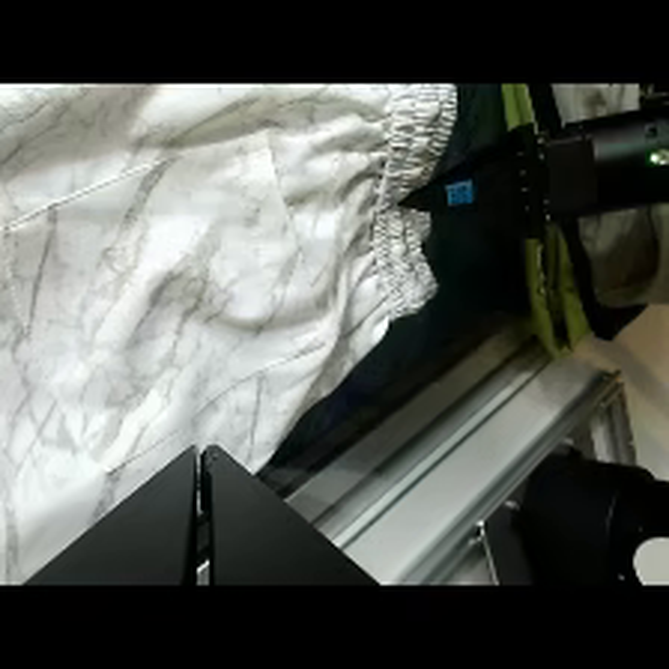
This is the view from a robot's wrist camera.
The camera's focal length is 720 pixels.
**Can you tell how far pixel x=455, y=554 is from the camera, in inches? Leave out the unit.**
20.2

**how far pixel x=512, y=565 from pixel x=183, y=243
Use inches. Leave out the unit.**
15.1

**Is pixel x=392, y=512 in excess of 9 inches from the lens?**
Yes

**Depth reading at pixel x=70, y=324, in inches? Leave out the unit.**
11.9

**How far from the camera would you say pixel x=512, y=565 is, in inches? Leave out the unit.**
22.0

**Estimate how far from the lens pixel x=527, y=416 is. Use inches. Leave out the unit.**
23.7

